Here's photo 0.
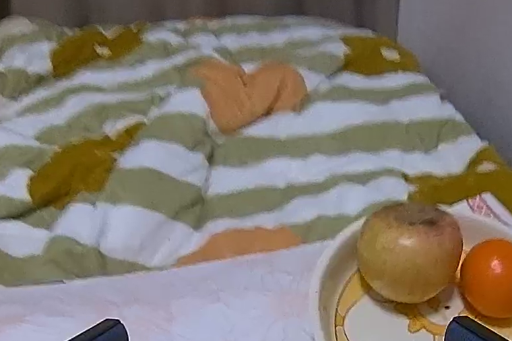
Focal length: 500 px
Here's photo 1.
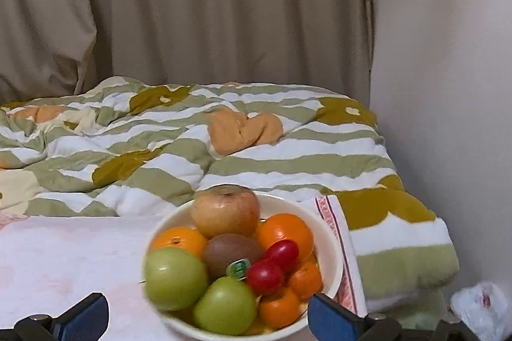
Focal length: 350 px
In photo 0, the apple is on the right.
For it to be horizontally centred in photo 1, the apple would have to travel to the right.
